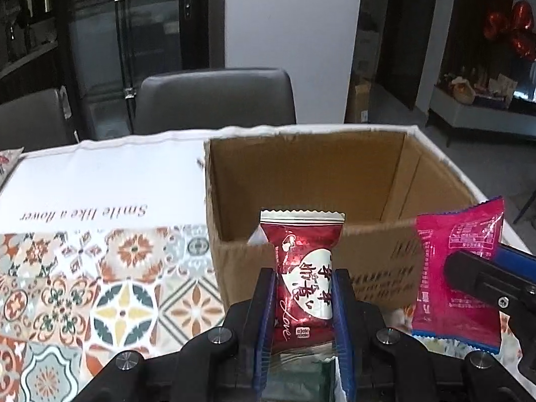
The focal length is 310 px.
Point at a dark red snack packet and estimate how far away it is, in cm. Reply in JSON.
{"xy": [305, 261], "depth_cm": 11.6}
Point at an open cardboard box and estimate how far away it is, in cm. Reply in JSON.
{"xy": [374, 265], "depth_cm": 24.2}
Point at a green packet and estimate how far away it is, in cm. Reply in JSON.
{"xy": [297, 384], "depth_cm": 25.0}
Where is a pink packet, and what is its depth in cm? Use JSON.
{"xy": [434, 270], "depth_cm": 14.6}
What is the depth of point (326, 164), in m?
0.347
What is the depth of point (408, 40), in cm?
269.9
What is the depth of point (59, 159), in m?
0.523
